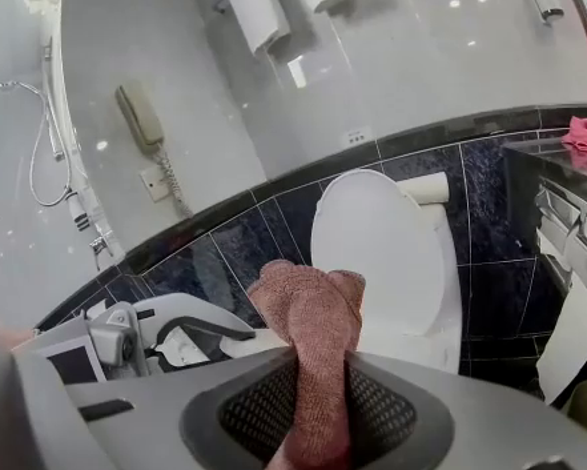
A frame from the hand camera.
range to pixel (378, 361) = 82 millimeters
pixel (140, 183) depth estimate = 474 millimeters
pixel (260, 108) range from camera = 691 millimeters
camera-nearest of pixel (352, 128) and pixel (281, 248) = pixel (352, 128)
